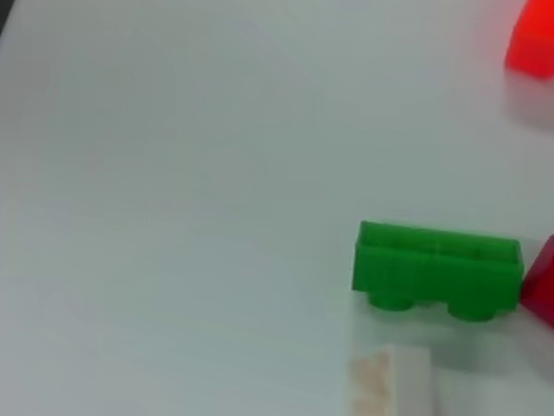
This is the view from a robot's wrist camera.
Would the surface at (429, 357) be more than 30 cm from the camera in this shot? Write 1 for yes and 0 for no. 0
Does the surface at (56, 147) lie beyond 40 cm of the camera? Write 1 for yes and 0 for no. 0
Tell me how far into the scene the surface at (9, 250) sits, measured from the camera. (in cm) 21.4
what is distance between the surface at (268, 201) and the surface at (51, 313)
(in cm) 4.8
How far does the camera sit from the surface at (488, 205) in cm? 21.0
